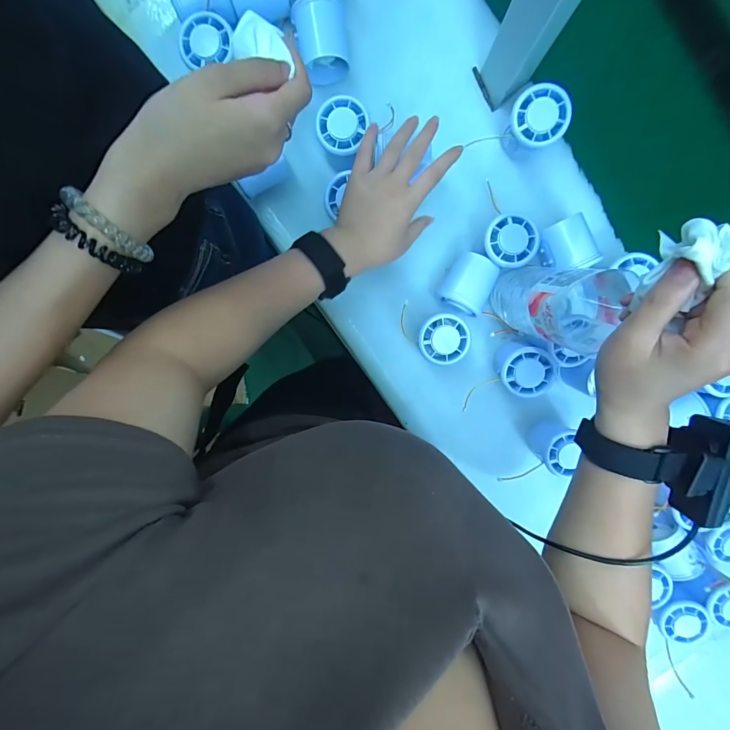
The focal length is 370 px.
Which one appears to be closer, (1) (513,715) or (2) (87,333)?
(1) (513,715)

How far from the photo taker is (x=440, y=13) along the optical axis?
41.1cm

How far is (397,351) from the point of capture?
1.527 feet

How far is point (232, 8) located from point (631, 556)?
604 millimetres

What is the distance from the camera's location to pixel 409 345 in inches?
18.27

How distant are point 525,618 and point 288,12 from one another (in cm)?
55.5

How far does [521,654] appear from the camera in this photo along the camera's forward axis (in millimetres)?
167

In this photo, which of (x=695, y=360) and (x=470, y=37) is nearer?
(x=695, y=360)

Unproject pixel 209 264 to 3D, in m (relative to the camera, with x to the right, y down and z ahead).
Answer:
(-0.135, -0.087, 0.320)

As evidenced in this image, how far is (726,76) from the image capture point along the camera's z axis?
0.412 meters

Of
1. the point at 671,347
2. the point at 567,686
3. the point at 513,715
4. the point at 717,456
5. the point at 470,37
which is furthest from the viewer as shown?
the point at 470,37

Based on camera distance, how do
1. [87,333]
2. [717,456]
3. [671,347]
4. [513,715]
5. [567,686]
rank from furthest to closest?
1. [87,333]
2. [717,456]
3. [671,347]
4. [567,686]
5. [513,715]

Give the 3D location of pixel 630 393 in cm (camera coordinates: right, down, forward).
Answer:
(16.1, 1.7, 22.3)

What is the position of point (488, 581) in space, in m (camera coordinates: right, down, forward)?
(0.060, 0.106, 0.180)

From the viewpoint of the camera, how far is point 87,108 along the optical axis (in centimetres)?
24.1

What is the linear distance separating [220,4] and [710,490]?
59.0 centimetres

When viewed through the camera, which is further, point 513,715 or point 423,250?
point 423,250

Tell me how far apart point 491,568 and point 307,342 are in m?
0.432

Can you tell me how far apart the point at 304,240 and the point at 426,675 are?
1.010 ft

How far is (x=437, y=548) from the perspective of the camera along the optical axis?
16.9cm

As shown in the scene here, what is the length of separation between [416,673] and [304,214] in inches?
17.48

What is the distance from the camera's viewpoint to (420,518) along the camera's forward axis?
17.3cm

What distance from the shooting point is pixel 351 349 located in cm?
46.5
